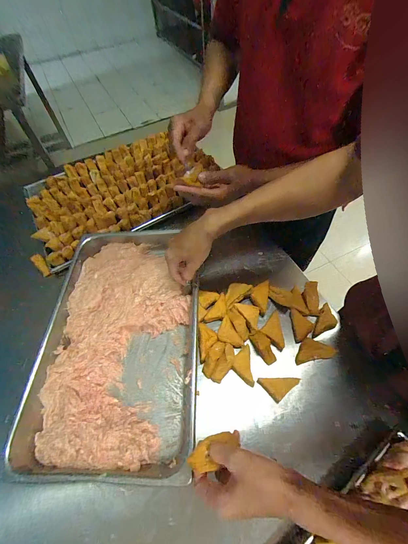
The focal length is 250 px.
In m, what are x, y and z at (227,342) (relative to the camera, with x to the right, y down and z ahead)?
(0.052, 0.155, 0.543)

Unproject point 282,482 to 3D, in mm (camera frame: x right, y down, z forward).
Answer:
(93, 247, 290)

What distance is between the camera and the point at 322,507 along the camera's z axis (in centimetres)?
26.7

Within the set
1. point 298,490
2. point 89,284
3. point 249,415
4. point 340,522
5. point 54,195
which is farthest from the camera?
point 54,195

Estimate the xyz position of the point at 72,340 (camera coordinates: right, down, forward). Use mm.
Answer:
(-297, 156, 560)

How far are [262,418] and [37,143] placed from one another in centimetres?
211.7

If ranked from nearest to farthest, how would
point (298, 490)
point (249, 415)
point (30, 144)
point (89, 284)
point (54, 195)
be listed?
point (298, 490) → point (249, 415) → point (89, 284) → point (54, 195) → point (30, 144)

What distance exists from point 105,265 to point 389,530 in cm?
66.3

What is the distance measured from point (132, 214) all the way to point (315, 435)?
69.5 centimetres

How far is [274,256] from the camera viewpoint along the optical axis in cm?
68.9

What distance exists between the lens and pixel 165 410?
488mm

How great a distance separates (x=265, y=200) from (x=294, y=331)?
313 millimetres

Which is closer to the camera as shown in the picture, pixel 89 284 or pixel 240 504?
pixel 240 504

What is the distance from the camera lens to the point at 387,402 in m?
0.470

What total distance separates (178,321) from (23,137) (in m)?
1.849

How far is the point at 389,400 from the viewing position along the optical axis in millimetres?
470

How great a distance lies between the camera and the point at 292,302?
1.892ft

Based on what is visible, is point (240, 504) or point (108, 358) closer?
point (240, 504)

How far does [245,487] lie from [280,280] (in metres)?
0.464

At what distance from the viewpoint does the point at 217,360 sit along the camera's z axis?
1.667ft

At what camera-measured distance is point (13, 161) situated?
1.779 metres

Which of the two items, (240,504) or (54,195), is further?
(54,195)

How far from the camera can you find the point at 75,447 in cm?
42.9
